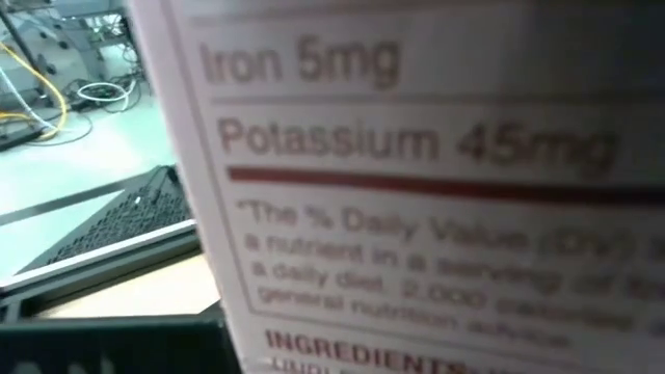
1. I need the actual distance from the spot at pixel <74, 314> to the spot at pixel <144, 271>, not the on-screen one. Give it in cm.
5.7
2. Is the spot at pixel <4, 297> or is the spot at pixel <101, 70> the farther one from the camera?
spot at pixel <101, 70>
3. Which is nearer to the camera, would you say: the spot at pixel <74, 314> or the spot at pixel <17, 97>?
spot at pixel <74, 314>
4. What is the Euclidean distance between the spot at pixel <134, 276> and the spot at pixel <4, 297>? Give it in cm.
8.7
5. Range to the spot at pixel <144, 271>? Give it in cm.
29.6
